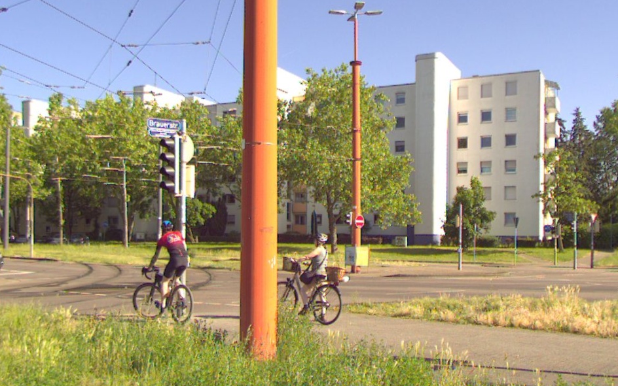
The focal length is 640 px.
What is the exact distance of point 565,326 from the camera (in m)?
11.0

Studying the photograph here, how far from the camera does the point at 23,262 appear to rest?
33395 millimetres

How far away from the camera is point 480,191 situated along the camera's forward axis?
238 feet

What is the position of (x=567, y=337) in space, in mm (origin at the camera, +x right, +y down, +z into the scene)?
(3882, 2096, 9669)

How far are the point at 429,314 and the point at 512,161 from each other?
6218 cm

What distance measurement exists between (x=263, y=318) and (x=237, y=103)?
2493 mm

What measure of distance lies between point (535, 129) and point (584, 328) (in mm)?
63452

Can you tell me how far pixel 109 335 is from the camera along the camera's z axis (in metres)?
7.66

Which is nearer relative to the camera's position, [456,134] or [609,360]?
[609,360]

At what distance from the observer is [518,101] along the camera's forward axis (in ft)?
234

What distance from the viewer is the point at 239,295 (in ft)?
24.8

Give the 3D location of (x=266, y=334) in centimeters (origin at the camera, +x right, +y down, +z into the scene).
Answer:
(-50, 161, 752)

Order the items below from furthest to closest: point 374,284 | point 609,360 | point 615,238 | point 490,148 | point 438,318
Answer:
point 490,148
point 615,238
point 374,284
point 438,318
point 609,360

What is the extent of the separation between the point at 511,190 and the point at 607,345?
213 ft

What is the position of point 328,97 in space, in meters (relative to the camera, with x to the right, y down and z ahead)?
(1.75, -8.11, 57.67)

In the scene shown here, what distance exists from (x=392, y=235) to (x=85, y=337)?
199 feet

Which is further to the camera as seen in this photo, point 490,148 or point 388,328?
point 490,148

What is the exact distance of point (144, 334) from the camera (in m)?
7.48

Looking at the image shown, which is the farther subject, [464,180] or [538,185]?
[464,180]

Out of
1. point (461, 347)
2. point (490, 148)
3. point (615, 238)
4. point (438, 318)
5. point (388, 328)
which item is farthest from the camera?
point (490, 148)

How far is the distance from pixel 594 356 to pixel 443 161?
6712cm

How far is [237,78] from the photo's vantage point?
302 inches

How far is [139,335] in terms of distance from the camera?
7.71 metres
